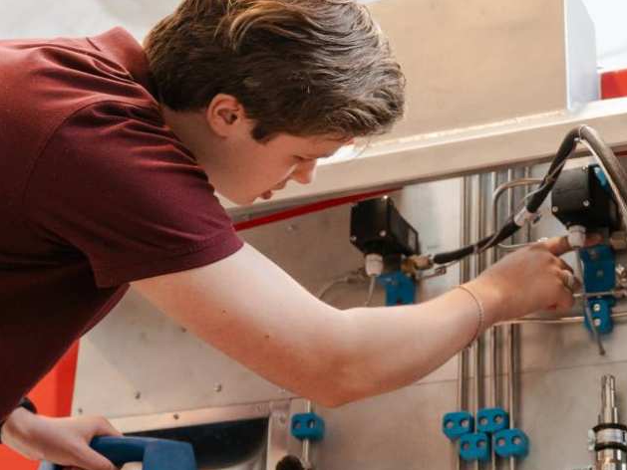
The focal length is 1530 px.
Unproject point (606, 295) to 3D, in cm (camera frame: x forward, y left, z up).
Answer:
(247, -48, -10)

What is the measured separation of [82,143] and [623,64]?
671cm

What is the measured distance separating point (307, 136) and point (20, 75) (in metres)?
0.36

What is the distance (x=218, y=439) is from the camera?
273 centimetres

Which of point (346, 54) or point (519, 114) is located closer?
point (346, 54)

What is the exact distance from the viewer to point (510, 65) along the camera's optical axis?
8.49 feet

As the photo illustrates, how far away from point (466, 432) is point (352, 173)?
0.47 metres

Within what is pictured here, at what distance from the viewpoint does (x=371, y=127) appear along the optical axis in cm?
192

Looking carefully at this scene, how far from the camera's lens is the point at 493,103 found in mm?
2564

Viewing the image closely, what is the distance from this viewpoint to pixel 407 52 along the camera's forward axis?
8.89ft

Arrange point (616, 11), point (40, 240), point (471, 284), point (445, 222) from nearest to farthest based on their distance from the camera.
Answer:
point (40, 240) < point (471, 284) < point (445, 222) < point (616, 11)

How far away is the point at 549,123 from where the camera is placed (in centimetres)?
245

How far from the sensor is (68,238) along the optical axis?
164cm

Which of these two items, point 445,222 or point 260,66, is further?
point 445,222

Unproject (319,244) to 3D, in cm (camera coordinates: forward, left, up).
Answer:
(282, -1, -2)

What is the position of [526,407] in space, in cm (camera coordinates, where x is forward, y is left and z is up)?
(251, -35, -29)

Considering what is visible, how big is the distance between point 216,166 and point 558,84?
32.0 inches

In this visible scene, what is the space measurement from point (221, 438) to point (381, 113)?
0.98 meters

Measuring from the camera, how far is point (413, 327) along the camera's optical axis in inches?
77.3

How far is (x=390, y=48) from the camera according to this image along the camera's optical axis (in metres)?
1.97

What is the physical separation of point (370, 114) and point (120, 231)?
16.3 inches

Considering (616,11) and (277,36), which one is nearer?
(277,36)

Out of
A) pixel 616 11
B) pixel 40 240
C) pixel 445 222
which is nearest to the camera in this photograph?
pixel 40 240
